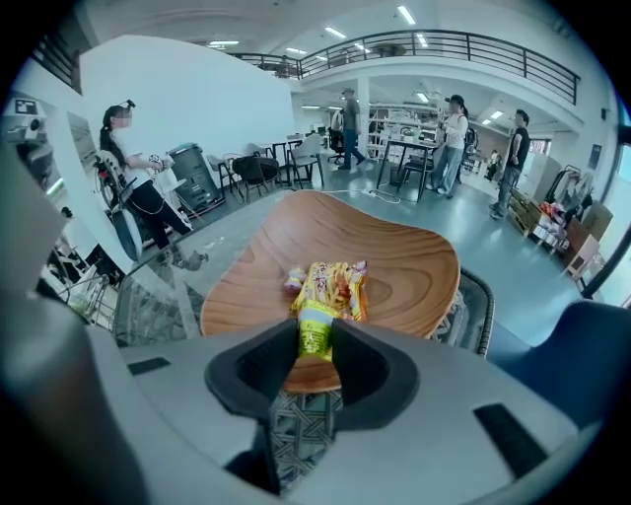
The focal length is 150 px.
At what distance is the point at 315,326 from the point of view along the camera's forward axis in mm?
109

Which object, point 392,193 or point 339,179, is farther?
point 339,179

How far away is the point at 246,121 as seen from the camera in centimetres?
225.5

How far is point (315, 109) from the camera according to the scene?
331.4 centimetres

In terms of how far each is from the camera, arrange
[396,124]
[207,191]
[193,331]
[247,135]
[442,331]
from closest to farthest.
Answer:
[442,331] < [193,331] < [207,191] < [247,135] < [396,124]

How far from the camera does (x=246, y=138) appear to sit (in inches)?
95.60

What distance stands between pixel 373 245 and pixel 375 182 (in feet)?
8.560

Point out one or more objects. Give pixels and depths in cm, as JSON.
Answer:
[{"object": "small wrapped sweet", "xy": [295, 281], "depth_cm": 18.6}, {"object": "yellow snack packet", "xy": [330, 286], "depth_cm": 15.7}]

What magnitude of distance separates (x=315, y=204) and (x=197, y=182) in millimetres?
2505

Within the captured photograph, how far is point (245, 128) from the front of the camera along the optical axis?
230.1 cm

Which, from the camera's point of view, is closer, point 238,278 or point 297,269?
point 238,278

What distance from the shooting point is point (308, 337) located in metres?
0.104

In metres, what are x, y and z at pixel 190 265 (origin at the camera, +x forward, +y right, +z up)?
(0.286, -0.280, -0.039)

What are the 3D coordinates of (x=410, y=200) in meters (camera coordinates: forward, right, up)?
(1.829, 1.378, 0.680)

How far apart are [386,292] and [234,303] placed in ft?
0.564

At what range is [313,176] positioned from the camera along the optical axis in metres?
2.711

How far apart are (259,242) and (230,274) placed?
0.203ft

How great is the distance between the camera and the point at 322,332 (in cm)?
10.7
